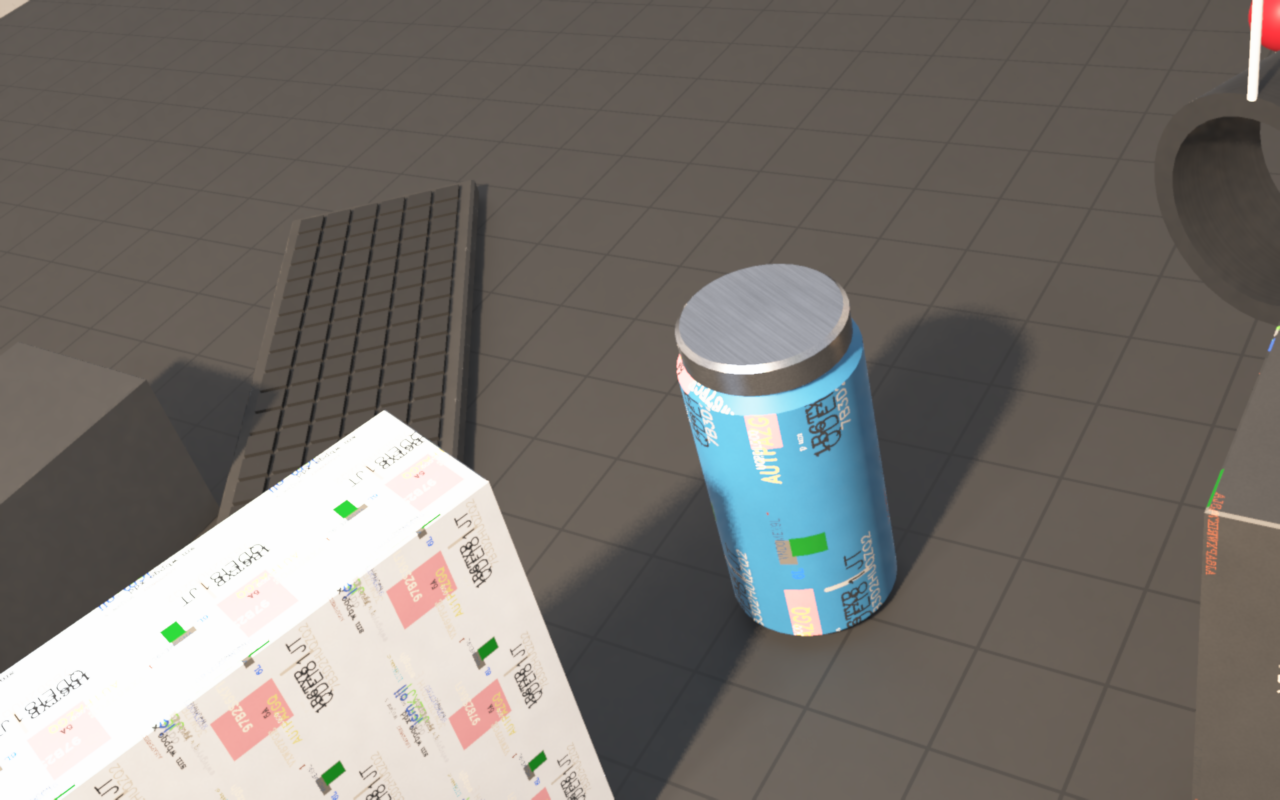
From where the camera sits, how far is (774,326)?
1.734ft

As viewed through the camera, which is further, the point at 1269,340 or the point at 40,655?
the point at 1269,340

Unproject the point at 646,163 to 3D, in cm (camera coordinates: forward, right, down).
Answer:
(94.8, 0.4, -15.9)

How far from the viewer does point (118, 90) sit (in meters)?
1.253

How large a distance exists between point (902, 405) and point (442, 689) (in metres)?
0.336

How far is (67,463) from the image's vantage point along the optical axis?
2.214 ft

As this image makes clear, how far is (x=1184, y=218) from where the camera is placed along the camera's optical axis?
1.795ft

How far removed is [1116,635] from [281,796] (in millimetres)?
338

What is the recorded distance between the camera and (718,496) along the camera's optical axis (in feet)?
1.871

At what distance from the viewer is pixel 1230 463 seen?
1.238ft

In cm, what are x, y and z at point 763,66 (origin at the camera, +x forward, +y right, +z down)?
(101.8, 8.9, -24.0)

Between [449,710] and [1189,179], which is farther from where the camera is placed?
[1189,179]

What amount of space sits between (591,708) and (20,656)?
0.933 feet

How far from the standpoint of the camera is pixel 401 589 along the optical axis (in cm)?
42.1

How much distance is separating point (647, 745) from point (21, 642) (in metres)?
0.313

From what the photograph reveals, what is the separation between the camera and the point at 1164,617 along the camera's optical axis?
1.884ft

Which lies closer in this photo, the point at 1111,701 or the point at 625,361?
the point at 1111,701
